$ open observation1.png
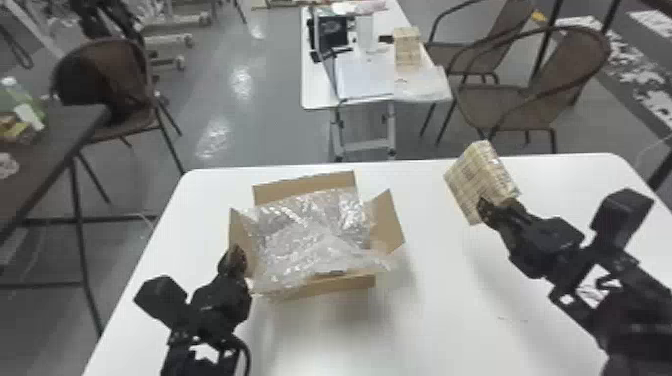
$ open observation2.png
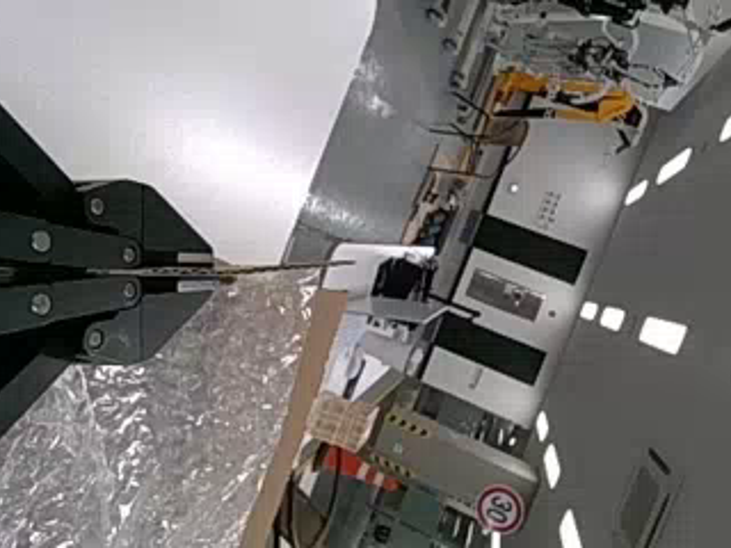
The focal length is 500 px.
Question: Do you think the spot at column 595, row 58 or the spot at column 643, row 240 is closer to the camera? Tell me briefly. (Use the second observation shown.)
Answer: The spot at column 595, row 58 is nearer the lens.

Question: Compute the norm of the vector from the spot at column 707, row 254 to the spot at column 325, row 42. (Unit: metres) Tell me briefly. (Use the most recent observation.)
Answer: Best guess: 5.19 m.

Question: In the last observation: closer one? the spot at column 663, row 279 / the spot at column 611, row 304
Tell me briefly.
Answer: It looks like the spot at column 663, row 279 is nearer.

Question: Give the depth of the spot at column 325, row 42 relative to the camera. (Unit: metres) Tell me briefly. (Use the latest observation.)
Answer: About 0.53 m.

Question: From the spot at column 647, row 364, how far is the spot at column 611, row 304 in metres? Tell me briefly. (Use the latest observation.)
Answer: 2.81 m or so.

